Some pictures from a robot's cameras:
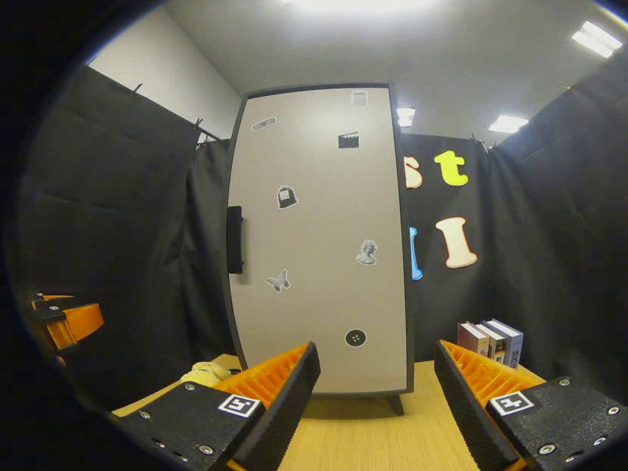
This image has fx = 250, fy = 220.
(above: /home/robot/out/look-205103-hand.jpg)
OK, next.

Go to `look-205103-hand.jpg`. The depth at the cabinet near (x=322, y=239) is 46.9 cm.
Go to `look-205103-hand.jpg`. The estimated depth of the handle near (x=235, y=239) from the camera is 47.9 cm.
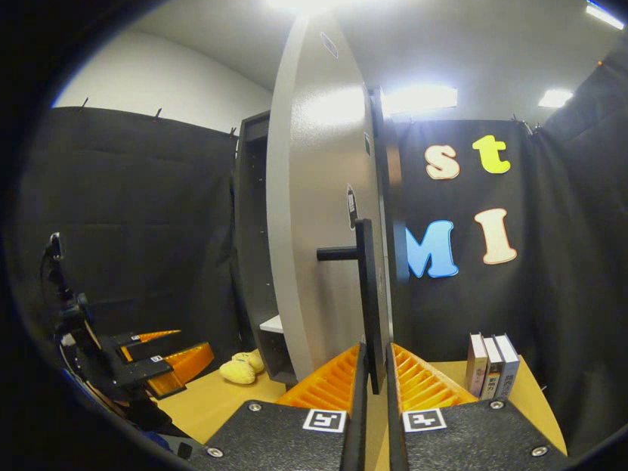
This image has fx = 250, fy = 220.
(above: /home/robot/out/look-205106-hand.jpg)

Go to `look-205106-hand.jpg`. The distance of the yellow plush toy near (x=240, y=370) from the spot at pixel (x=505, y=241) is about 124.2 cm.
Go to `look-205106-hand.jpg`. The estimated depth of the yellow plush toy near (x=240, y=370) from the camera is 69.5 cm.
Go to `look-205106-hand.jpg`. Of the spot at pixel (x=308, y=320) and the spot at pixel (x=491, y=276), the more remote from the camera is the spot at pixel (x=491, y=276).
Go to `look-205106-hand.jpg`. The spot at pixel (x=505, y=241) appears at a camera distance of 83.2 cm.
